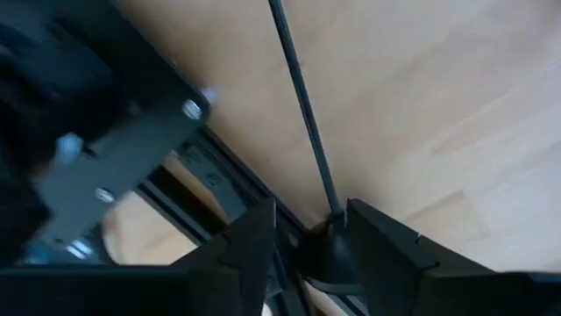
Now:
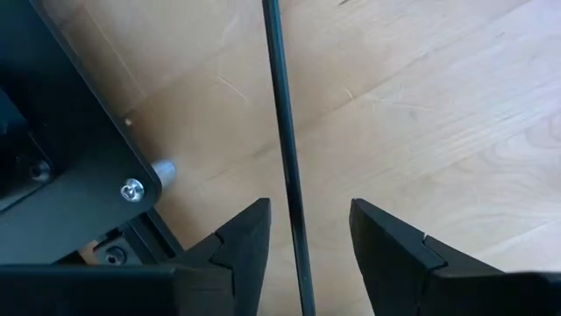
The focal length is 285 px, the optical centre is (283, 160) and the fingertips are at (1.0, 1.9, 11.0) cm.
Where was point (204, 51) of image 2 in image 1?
out of view
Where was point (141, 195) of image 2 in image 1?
[199, 114]
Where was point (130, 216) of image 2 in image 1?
[194, 130]
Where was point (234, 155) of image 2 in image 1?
[257, 74]
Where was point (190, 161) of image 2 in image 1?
[226, 84]
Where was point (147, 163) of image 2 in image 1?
[198, 90]
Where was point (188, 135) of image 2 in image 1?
[221, 65]
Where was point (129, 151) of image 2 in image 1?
[184, 83]
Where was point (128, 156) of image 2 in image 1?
[185, 88]
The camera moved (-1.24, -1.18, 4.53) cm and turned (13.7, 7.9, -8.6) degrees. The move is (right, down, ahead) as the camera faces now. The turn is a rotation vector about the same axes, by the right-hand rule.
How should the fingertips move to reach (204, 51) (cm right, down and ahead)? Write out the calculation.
In image 1: out of view, so can't triangulate
Depth by eye ≈ 12.2 cm
Right of the camera = (x − centre x) × depth ÷ focal length = (204 − 283) × 12.2 ÷ 285 = -3.4 cm
Down from the camera = (y − centre y) × depth ÷ focal length = (51 − 160) × 12.2 ÷ 285 = -4.7 cm
Offset = (right, down, depth) − fingertips = (-3.4, -4.7, 12.2) − (1.0, 1.9, 11.0) = (-4.4, -6.6, 1.2) cm
Would the fingertips close on that exact spot? no
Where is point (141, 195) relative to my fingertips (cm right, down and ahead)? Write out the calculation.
In image 1: (199, 114)
Lens distortion: small
Without the rotation = (199, 114) rotated by (-13.7, -7.9, 8.6) degrees = (159, 166)
Disparity in y = 166 − 195 = -29 px
Pixels from centre = 166 − 160 = 6 px
Depth = (focal length × move down − pixels from centre × move ahead) ÷ disparity = (285 × (-1.18) − 6 × 4.53) ÷ (-29) = (-336.3 − 27.18) ÷ (-29) = -363.48 ÷ (-29) = 12.5 cm
Right of the camera = (x − centre x) × depth ÷ focal length = (141 − 283) × 12.5 ÷ 285 = -6.2 cm
Down from the camera = (y − centre y) × depth ÷ focal length = (195 − 160) × 12.5 ÷ 285 = 1.5 cm
Offset = (right, down, depth) − fingertips = (-6.2, 1.5, 12.5) − (1.0, 1.9, 11.0) = (-7.2, -0.4, 1.5) cm
Would the fingertips close on that exact spot? no
